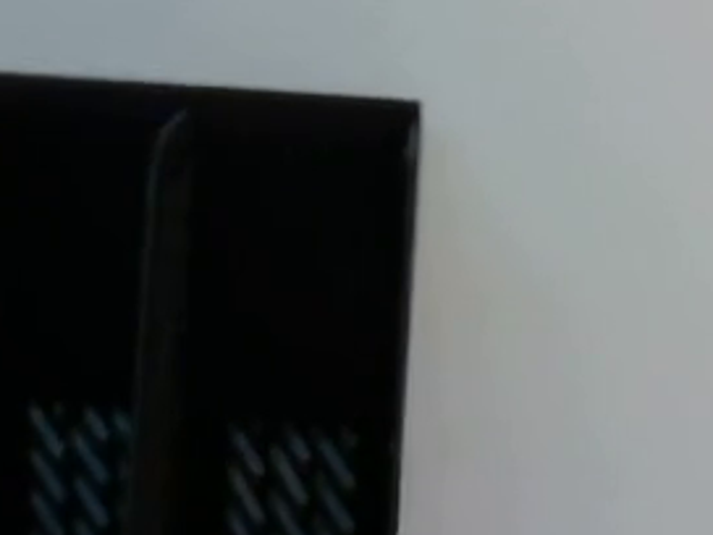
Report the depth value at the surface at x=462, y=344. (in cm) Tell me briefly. The z-distance from the camera to the surface at x=462, y=344 is 63.4 centimeters.
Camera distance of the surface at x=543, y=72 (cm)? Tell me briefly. Seen from the camera, the surface at x=543, y=72 lies at a depth of 60.6 centimeters.
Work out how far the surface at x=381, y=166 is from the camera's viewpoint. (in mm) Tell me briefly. Seen from the camera, the surface at x=381, y=166 lies at a depth of 592 millimeters.
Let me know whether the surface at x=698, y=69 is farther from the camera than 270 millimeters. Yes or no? Yes.
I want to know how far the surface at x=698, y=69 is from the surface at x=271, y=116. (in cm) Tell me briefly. The distance of the surface at x=698, y=69 from the surface at x=271, y=116 is about 16.2 centimeters.
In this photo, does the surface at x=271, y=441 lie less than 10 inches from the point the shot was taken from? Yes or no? No.
